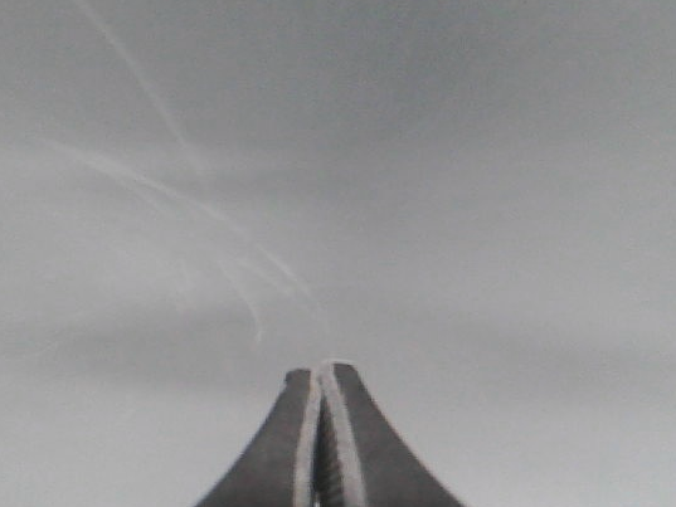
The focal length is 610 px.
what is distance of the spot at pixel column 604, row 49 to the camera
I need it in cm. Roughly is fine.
Roughly 17 centimeters

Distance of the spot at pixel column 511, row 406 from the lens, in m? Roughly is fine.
Roughly 0.21 meters

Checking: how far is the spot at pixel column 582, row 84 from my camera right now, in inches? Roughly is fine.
Roughly 7 inches

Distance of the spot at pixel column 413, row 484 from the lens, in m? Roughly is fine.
Roughly 0.08 meters

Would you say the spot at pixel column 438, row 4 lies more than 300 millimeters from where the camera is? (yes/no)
No

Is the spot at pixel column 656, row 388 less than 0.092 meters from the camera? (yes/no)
No

